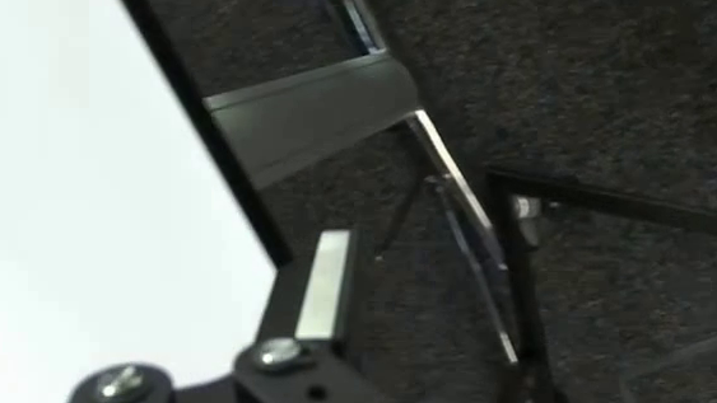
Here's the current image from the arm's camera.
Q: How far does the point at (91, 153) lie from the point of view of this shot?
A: In camera coordinates, the point at (91, 153) has a depth of 55.7 centimetres.
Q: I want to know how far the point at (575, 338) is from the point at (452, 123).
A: A straight line from the point at (575, 338) to the point at (452, 123) would be 36.0 centimetres long.
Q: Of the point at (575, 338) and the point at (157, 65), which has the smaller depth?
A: In the comparison between the point at (575, 338) and the point at (157, 65), the closer to the camera is the point at (157, 65).
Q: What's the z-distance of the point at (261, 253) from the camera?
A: The point at (261, 253) sits 52.7 centimetres from the camera.
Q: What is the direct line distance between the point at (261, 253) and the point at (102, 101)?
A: The distance from the point at (261, 253) to the point at (102, 101) is 13.6 centimetres.
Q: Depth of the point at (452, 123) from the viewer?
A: The depth of the point at (452, 123) is 124.3 centimetres.
